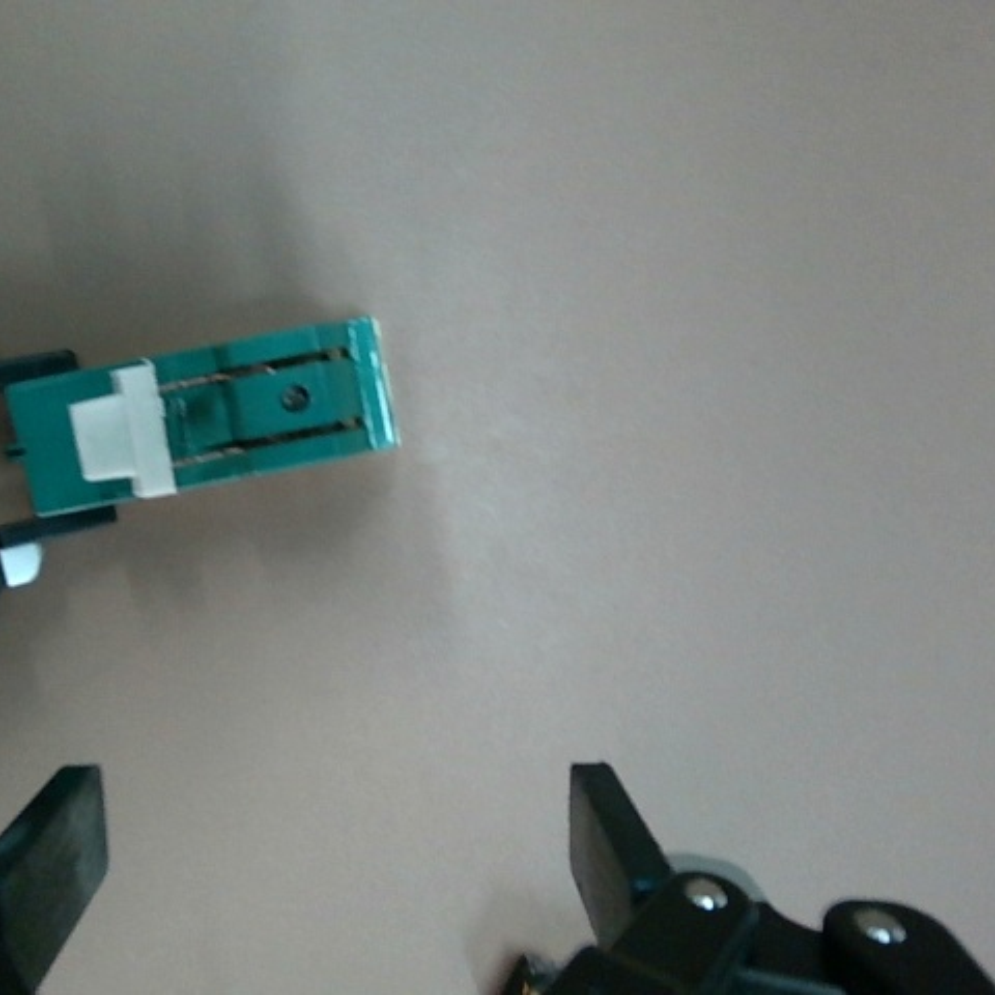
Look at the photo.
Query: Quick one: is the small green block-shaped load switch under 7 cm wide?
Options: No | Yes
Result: Yes
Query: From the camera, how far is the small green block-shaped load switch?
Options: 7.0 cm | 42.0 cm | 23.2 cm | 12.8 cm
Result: 23.2 cm
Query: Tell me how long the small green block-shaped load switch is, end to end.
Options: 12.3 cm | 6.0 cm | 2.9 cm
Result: 12.3 cm
